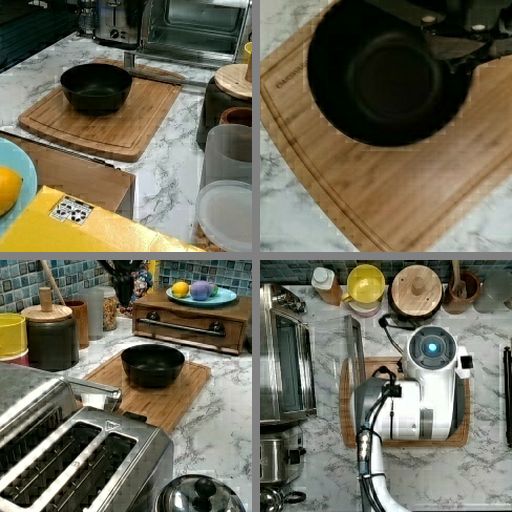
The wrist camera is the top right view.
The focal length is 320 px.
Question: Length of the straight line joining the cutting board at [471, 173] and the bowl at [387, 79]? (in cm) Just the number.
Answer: 14.7

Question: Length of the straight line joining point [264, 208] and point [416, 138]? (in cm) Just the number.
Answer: 21.3

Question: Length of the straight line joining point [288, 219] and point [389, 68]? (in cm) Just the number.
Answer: 21.7

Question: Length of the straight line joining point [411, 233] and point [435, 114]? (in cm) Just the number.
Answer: 13.4

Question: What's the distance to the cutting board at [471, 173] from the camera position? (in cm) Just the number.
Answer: 35.9

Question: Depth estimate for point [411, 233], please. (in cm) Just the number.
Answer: 35.7

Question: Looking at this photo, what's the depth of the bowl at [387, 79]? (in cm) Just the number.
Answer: 38.6

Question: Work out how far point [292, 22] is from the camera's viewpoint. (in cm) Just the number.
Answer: 43.6

